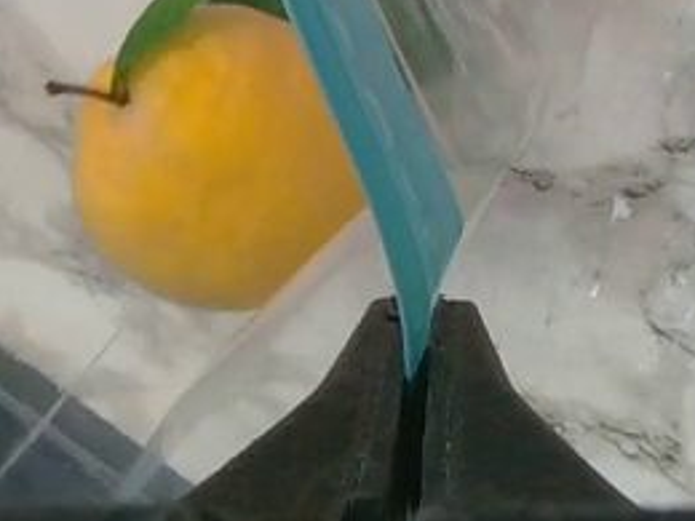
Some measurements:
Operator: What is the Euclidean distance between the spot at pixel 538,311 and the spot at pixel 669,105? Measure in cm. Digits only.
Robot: 8.0
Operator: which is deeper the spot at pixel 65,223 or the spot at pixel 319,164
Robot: spot at pixel 65,223
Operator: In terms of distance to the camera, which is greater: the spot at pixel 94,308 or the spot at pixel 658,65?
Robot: spot at pixel 94,308
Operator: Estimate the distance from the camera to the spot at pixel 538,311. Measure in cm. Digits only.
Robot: 34.3
